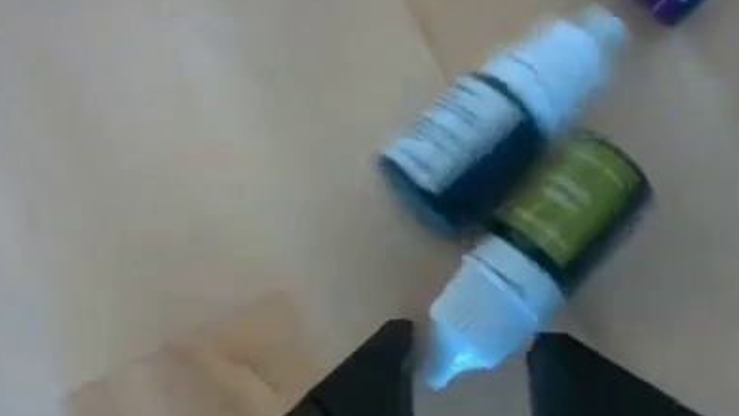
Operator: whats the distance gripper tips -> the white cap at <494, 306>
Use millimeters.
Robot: 19 mm
